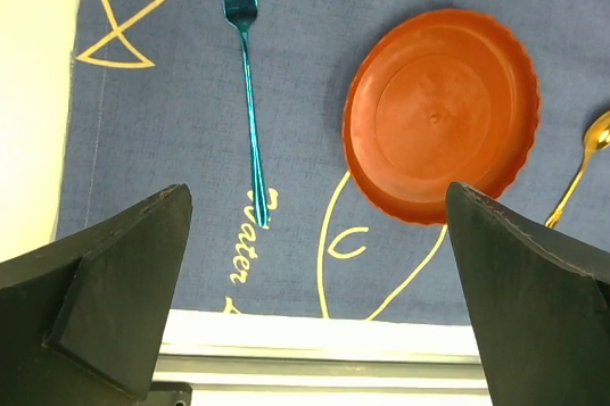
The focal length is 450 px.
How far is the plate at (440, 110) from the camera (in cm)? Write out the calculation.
True size ≈ 17.2 cm
Edges: (346, 157), (534, 72)
Apparent size = √((534 − 346)² + (157 − 72)²) = 206 px
Distance from the camera = focal length × true size / apparent size = 450 × 17.2 / 206 = 37.6 cm
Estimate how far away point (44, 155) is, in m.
0.318
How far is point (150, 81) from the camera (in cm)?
31.9
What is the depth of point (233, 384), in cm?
39.9
